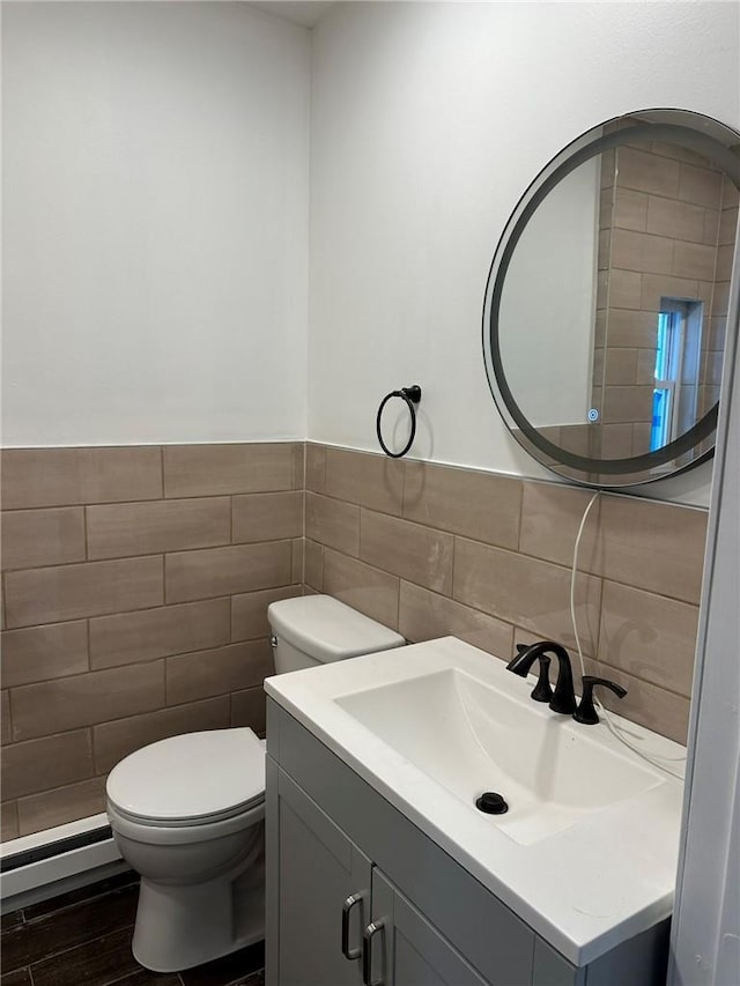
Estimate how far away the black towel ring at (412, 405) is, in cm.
181.5
